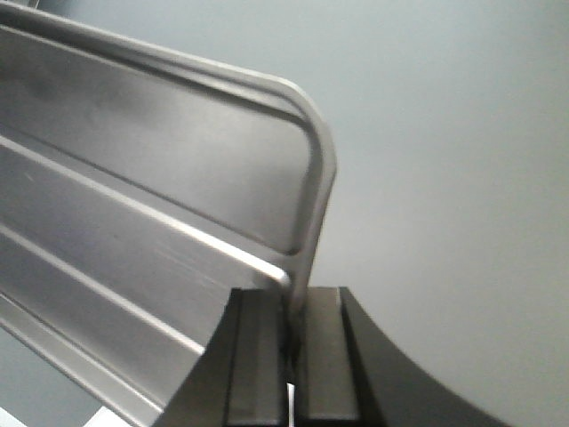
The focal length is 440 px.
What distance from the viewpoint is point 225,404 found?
0.234 feet

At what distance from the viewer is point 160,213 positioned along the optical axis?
5.02 inches

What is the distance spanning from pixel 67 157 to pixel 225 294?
6.9 cm

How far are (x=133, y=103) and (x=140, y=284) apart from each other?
5.6 centimetres

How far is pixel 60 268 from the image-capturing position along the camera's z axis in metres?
0.156

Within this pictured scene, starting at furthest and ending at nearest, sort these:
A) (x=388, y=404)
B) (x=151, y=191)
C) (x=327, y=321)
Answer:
(x=151, y=191), (x=327, y=321), (x=388, y=404)

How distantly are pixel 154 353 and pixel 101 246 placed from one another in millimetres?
39

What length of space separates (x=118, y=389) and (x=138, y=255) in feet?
0.176

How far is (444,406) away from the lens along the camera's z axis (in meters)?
0.065

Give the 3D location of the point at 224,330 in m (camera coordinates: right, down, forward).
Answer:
(-0.012, 0.027, 0.089)

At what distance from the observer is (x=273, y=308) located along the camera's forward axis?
0.099 metres

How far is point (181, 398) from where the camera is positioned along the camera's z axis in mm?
70

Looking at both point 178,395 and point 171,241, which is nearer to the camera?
point 178,395

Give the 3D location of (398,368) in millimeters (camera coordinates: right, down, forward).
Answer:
(20, 29, 76)

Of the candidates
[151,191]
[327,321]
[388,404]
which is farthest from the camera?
[151,191]

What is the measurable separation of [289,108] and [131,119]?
0.047m

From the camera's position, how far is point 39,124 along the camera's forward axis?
143 mm

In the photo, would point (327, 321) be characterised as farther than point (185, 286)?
No

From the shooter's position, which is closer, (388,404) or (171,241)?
(388,404)

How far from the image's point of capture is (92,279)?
150 millimetres

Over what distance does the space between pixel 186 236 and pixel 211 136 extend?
0.030m

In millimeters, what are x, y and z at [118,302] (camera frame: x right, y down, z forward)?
(-54, 34, 146)

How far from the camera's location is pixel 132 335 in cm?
14.8
